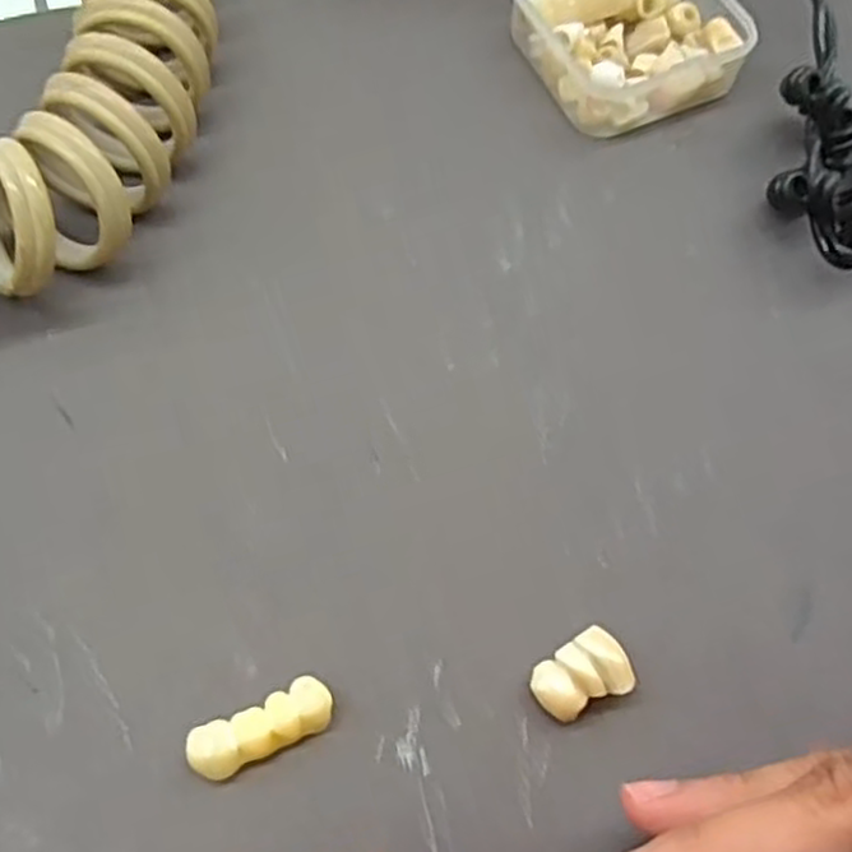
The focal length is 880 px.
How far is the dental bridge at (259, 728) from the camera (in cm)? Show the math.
Opposite edges: (187, 764), (332, 694)
Actual size ≈ 3.2 cm
Apparent size = √((332 - 187)² + (764 - 694)²) = 161 px
Distance from the camera = focal length · actual size / apparent size = 880 · 3.2 / 161 = 17.5 cm
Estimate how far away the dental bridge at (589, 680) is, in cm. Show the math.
Opposite edges: (536, 701), (624, 649)
Actual size ≈ 2.1 cm
Apparent size = √((624 - 536)² + (701 - 649)²) = 102 px
Distance from the camera = focal length · actual size / apparent size = 880 · 2.1 / 102 = 18.1 cm
